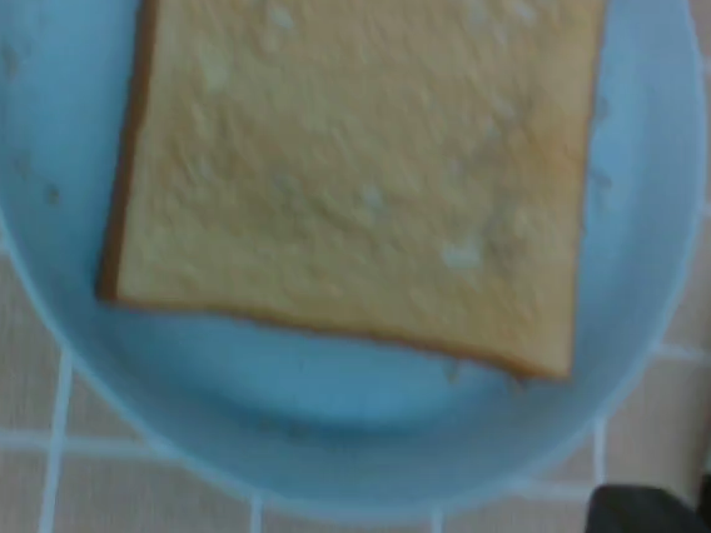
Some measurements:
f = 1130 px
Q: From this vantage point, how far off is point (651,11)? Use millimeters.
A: 315 millimeters.
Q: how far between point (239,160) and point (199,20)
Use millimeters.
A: 32 millimeters.
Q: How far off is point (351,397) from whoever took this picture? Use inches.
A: 10.7 inches.
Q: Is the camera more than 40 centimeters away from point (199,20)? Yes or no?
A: No.
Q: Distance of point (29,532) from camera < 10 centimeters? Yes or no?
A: No.
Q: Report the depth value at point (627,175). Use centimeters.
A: 31.4 centimeters.
